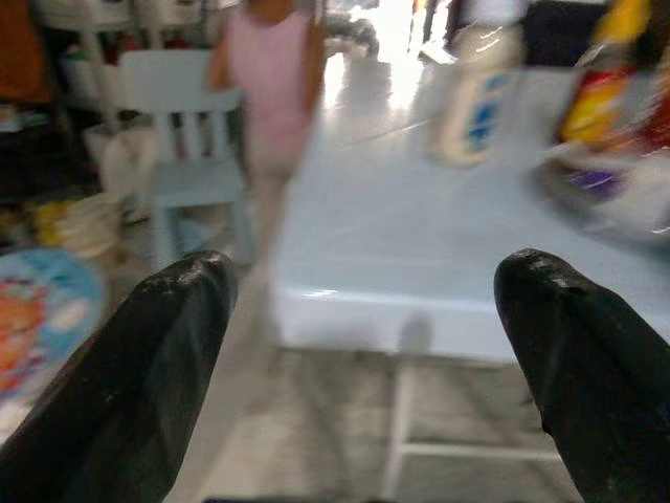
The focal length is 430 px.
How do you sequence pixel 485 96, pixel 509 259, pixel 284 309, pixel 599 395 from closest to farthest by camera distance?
pixel 599 395 < pixel 509 259 < pixel 284 309 < pixel 485 96

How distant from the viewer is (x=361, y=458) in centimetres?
90.4

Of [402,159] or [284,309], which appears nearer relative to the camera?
[284,309]

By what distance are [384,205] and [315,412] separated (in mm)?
774

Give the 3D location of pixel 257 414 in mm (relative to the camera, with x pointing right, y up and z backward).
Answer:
(-179, -372, -973)

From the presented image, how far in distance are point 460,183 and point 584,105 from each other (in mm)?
189

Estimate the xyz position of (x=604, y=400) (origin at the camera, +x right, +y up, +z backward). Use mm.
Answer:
(41, -23, -64)

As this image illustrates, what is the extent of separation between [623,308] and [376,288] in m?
0.180

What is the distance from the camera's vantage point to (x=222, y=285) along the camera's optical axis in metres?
0.092

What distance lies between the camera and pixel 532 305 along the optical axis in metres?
0.085

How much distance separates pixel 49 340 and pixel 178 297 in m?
0.812

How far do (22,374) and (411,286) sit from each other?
2.450ft

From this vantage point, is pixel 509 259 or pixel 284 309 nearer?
pixel 509 259

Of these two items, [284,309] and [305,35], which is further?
[305,35]

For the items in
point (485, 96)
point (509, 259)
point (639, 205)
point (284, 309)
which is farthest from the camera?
point (485, 96)

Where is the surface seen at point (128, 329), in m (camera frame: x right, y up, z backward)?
(-0.032, -0.012, -0.066)

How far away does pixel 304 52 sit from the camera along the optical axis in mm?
1021

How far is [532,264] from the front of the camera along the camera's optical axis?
3.53 inches

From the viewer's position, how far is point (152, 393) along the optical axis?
2.41 inches

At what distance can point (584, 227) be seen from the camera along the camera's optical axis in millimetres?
320

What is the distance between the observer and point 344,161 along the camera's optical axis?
1.344ft

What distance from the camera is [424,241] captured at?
0.298 meters

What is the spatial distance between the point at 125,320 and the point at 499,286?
0.263 feet
